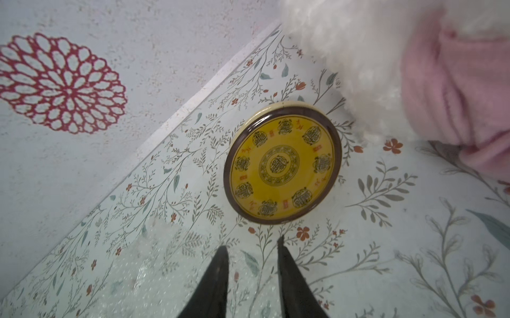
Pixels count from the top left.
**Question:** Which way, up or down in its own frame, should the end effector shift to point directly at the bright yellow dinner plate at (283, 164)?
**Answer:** Down

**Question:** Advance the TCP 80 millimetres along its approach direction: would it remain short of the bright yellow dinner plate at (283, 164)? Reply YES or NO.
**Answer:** YES

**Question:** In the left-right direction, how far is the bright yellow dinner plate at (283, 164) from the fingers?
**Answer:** Right: 1.5 inches

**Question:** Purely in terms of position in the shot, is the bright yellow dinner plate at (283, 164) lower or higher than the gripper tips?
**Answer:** Higher

